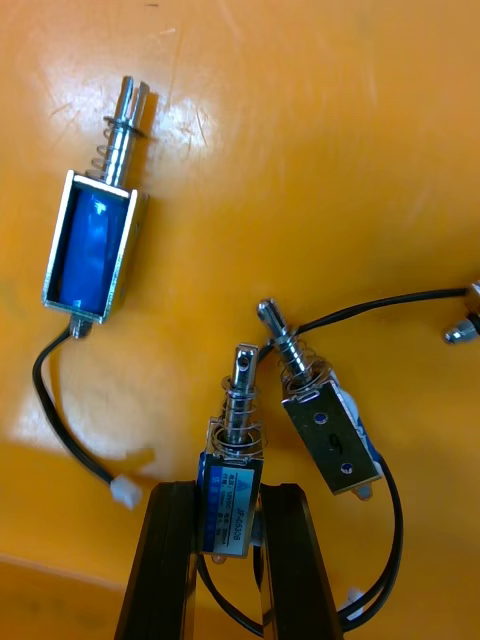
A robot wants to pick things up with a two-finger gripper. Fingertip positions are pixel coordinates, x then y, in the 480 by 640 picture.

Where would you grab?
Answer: [[256, 424], [388, 367]]

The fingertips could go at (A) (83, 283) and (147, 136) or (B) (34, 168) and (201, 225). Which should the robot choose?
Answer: B

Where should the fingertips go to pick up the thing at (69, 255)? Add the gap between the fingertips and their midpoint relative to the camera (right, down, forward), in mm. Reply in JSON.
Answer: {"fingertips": [[35, 190], [191, 239]], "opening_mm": 39, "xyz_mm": [-28, -23, 93]}

